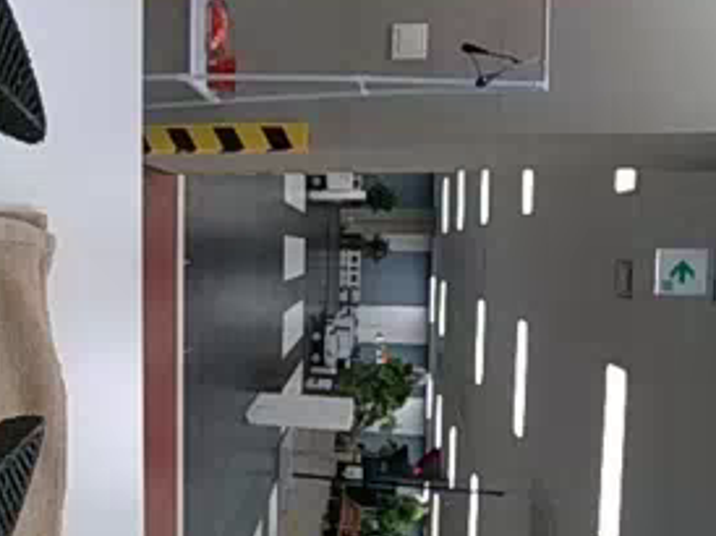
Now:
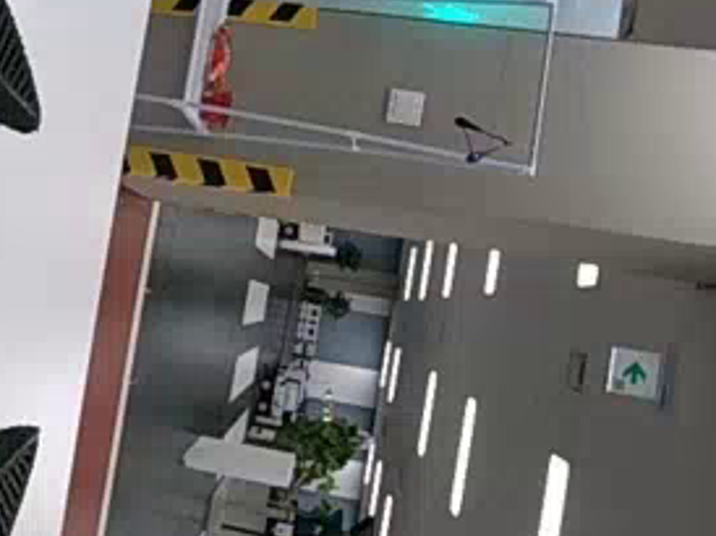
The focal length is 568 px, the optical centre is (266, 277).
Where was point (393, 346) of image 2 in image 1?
[437, 280]
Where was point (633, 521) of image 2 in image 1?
[696, 418]
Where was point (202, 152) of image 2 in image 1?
[216, 121]
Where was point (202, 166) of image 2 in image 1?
[218, 134]
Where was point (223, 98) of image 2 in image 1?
[228, 64]
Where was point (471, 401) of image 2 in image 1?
[522, 324]
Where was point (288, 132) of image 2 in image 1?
[297, 86]
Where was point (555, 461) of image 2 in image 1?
[612, 371]
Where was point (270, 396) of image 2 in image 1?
[321, 346]
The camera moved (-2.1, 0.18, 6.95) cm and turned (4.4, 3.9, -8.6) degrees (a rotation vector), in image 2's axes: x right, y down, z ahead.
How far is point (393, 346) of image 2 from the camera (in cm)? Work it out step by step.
Match in image 1: (437, 280)
Lens distortion: small
With the camera's turn undone = (437, 280) rotated by (-4.4, -3.9, 8.6) degrees = (391, 346)
Parallax in x = 391 − 393 = -2 px, too small to triangulate
Depth ≈ 1251.0 cm
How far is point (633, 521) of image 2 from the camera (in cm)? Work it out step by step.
Match in image 1: (696, 418)
Lens distortion: small
With the camera's turn undone = (696, 418) rotated by (-4.4, -3.9, 8.6) degrees = (620, 517)
Parallax in x = 620 − 633 = -13 px
Pixels from centre = 620 − 266 = 354 px
Depth = (focal length × move right − pixels from centre × move ahead) ÷ parallax = (568 × (-2.1) − 354 × 6.95) ÷ (-13) = (-1192.8 − 2460.3) ÷ (-13) = -3653.1 ÷ (-13) = 281.0 cm
